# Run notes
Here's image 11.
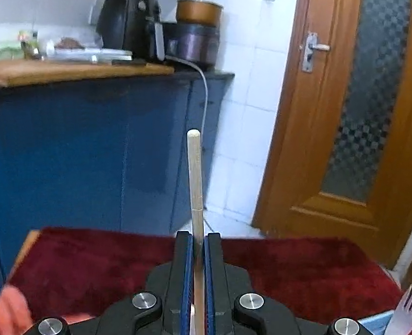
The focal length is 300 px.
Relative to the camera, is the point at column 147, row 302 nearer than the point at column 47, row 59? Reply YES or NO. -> YES.
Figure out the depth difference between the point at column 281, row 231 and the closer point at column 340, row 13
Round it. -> 16 inches.
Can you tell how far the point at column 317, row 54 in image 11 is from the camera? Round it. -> 48 inches.
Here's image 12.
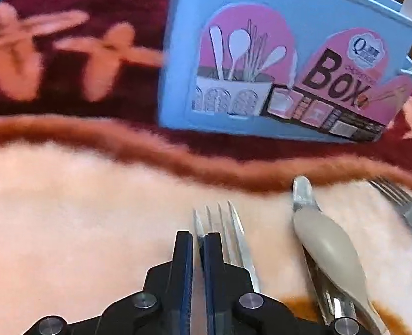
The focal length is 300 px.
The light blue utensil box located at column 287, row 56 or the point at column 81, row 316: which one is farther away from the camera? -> The light blue utensil box located at column 287, row 56.
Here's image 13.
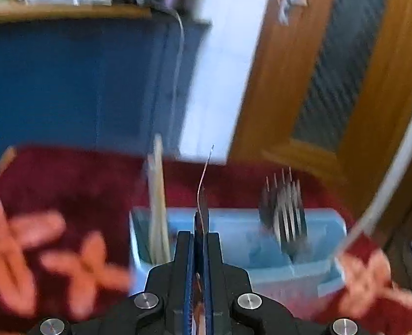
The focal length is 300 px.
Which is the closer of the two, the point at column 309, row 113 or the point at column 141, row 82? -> The point at column 141, row 82.
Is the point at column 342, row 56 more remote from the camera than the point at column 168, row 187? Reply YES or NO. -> YES.
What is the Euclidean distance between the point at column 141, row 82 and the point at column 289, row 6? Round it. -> 30 inches.
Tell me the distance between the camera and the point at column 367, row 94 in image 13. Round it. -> 51 inches.
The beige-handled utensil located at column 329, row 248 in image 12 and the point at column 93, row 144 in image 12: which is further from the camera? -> The point at column 93, row 144 in image 12.
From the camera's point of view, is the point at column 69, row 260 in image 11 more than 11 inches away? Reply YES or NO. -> YES.
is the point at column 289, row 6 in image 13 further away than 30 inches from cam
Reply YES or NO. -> YES.
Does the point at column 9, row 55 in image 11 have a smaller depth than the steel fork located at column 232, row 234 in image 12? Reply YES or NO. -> NO.
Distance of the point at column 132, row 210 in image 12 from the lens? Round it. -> 5 inches.
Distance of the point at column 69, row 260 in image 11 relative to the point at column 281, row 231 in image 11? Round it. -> 52 inches.
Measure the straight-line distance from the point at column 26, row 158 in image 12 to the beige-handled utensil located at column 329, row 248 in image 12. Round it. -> 6 inches.
